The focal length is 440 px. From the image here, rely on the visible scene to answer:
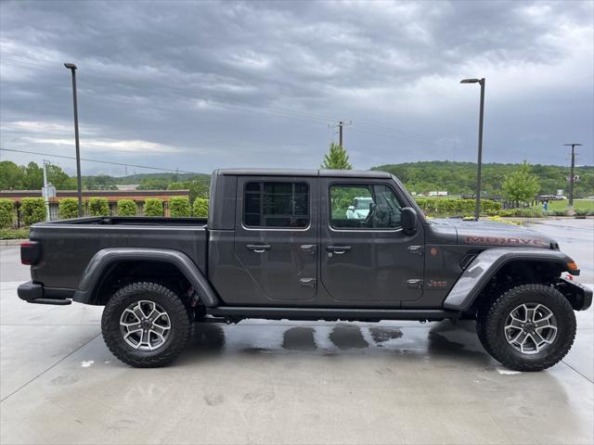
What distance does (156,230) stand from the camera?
408cm

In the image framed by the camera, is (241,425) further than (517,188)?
No

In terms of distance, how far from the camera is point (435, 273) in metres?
4.07

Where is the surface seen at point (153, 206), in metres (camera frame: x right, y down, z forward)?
(-6.93, -0.79, 21.19)

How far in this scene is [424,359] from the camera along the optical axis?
4398 mm

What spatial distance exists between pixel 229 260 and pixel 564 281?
3289 millimetres

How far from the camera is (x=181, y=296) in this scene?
4348 mm

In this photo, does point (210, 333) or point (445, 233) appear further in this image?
point (210, 333)

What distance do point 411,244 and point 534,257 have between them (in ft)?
3.60

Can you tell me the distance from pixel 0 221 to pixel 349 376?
19.3 m

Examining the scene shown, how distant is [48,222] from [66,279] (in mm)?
595

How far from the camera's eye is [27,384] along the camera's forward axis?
3797mm

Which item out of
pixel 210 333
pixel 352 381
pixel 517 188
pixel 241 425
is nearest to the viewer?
pixel 241 425

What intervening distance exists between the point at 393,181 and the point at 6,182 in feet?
252

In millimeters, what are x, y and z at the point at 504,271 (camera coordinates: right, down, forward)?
(2046, 480, 4320)

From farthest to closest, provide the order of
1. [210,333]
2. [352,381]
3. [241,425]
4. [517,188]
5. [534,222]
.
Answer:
[517,188]
[534,222]
[210,333]
[352,381]
[241,425]

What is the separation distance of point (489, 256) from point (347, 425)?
2005 millimetres

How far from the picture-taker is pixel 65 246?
4.15m

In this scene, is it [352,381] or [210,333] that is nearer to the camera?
[352,381]

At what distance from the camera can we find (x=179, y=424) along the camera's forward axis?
3.13 m

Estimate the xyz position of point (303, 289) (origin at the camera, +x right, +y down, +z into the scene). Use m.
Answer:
(0.06, 0.63, 4.11)

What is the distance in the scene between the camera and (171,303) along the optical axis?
4.07m

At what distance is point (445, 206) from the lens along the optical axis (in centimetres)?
3219
